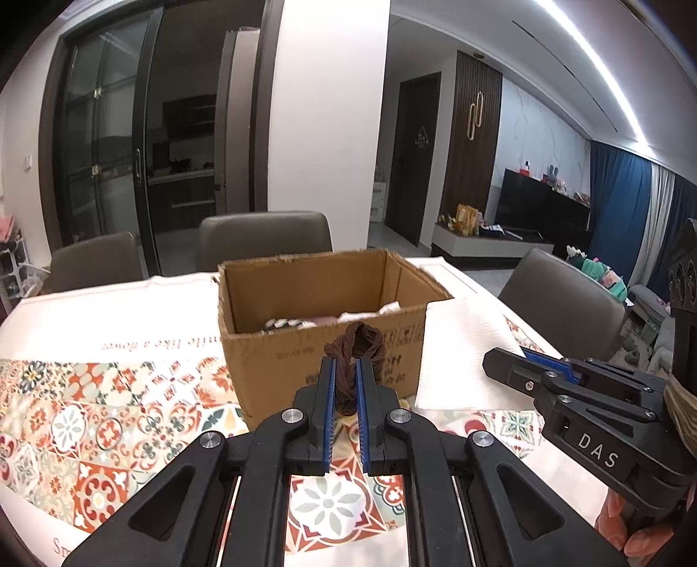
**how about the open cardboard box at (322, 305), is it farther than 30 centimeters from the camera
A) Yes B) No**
A) Yes

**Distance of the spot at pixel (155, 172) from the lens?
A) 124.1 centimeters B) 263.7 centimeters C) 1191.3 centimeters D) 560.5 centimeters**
B) 263.7 centimeters

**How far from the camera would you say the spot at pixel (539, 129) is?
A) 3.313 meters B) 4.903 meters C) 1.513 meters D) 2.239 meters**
D) 2.239 meters

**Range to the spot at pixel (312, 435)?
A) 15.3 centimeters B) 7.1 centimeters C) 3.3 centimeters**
B) 7.1 centimeters

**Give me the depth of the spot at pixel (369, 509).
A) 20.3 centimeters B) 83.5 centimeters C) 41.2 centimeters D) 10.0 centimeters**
A) 20.3 centimeters

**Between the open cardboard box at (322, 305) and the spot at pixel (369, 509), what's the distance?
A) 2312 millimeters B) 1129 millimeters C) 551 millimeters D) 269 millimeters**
D) 269 millimeters

